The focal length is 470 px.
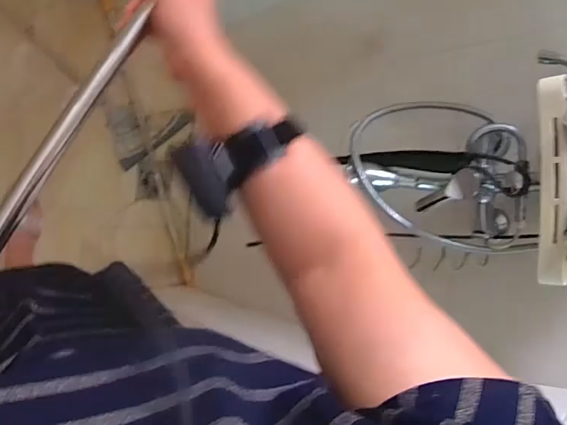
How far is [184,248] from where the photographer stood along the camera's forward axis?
4.713ft

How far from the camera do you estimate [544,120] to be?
1.796 ft

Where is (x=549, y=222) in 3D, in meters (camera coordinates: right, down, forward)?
(0.359, 0.031, 0.557)

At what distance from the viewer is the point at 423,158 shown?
0.748 m

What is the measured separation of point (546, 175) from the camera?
22.04 inches

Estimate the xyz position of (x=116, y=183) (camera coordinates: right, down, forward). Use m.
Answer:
(-0.490, -0.080, 1.323)

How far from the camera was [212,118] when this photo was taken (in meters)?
0.359

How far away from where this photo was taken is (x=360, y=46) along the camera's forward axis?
783 millimetres

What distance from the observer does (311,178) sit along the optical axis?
1.174 feet

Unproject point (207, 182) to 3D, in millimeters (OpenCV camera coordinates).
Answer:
(-61, -24, 372)

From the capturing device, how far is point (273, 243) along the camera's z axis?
0.368 metres

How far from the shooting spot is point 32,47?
1.057 m
